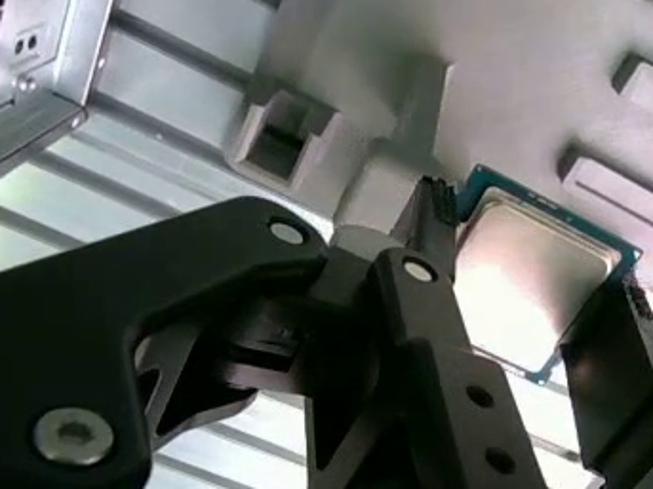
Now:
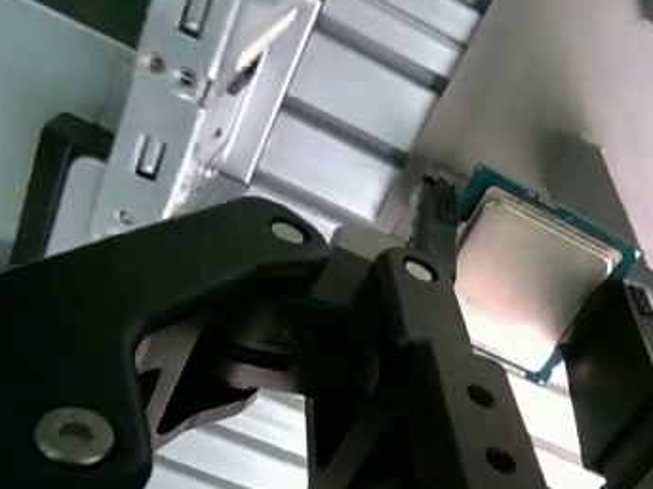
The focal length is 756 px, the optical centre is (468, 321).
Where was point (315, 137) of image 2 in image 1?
[155, 58]
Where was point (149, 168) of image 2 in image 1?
out of view
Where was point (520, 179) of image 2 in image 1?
[369, 100]
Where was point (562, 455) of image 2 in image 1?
hidden
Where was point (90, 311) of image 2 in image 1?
on the gripper
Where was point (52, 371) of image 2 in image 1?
on the gripper
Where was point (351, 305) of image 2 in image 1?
on the gripper
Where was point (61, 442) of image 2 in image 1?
on the gripper
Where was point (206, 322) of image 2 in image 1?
on the gripper
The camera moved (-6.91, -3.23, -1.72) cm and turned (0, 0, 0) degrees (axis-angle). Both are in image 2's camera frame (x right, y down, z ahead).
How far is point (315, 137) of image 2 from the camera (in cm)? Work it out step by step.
Match in image 1: (155, 58)
Lens distortion: small
With the camera's turn undone = (155, 58) rotated by (0, 0, 0) degrees = (155, 58)
Parallax in x = 155 − 315 = -160 px
Pixels from centre = 155 − 468 = -313 px
Depth = (focal length × move right − pixels from centre × move ahead) ÷ parallax = (756 × (-6.91) − (-313) × (-1.72)) ÷ (-160) = (-5223.96 − 538.36) ÷ (-160) = -5762.32 ÷ (-160) = 36.0 cm
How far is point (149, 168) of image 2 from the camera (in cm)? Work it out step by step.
Match in image 1: out of view, so can't triangulate
Depth by eye ≈ 18.2 cm
